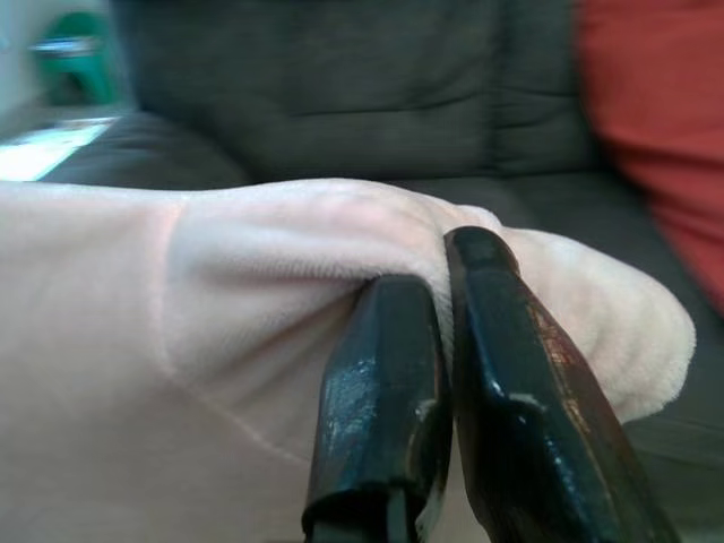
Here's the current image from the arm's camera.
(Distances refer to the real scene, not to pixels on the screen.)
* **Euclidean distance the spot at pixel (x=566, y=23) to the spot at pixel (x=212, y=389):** 905 millimetres
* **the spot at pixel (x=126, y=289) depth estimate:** 95 millimetres
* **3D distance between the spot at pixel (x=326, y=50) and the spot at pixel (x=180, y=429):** 808 millimetres
